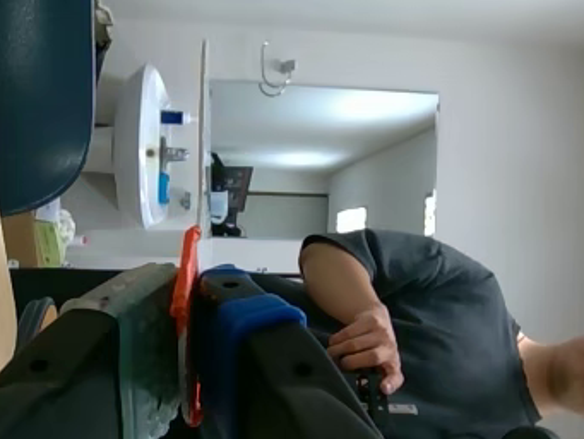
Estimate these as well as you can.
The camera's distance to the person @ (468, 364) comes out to 1.11 m.
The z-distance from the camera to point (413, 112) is 2.93 m.
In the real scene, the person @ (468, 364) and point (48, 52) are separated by 0.83 m, point to point.
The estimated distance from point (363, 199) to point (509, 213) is 0.70 m.
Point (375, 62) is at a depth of 2.82 m.
